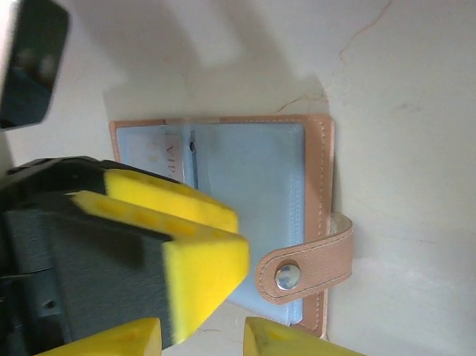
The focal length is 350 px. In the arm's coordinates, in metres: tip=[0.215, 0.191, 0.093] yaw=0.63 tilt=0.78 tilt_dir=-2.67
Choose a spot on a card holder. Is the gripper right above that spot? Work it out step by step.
Card holder: pixel (270, 202)
Where the gripper would land: (290, 273)
Gap right in the picture ~ -0.030 m
Gap up in the picture ~ 0.012 m
Picture right, in the arm's axes = (cos(yaw), sin(yaw)) = (cos(0.63), sin(0.63)) = (0.808, 0.589)
Picture up, in the arm's axes = (-sin(yaw), cos(yaw)) = (-0.589, 0.808)
Move = gap right * picture right + gap up * picture up = -0.030 * (0.808, 0.589) + 0.012 * (-0.589, 0.808) = (-0.031, -0.008) m
Goal = tip + move = (0.215, 0.191) + (-0.031, -0.008) = (0.184, 0.183) m
Distance to move = sqrt((-0.031)**2 + (-0.008)**2) = 0.032 m
Lined up (within 0.02 m)? 0.032 >= 0.02, so no
